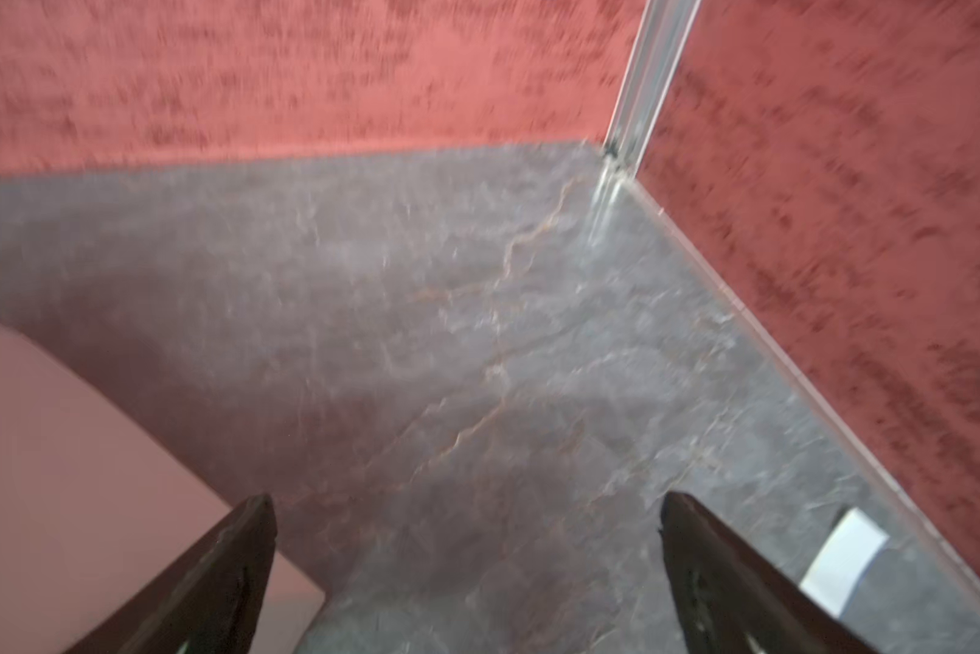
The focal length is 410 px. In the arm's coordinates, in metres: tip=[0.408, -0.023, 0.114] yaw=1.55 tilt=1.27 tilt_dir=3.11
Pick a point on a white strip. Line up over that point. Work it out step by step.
White strip: pixel (843, 562)
Where the gripper would land: (456, 618)
Offset right in the picture ~ 0.180 m
Offset up in the picture ~ 0.022 m
Picture right, in the arm's axes = (cos(yaw), sin(yaw)) = (cos(1.55), sin(1.55)) = (0.021, 1.000)
Picture up, in the arm's axes = (-sin(yaw), cos(yaw)) = (-1.000, 0.021)
Move = offset right * picture right + offset up * picture up = 0.180 * (0.021, 1.000) + 0.022 * (-1.000, 0.021) = (-0.018, 0.180) m
Target = tip + move = (0.408, -0.023) + (-0.018, 0.180) = (0.390, 0.157) m
Length of the move = sqrt((-0.018)**2 + 0.180**2) = 0.181 m
Lined up already (within 0.02 m)? 0.181 >= 0.02, so no
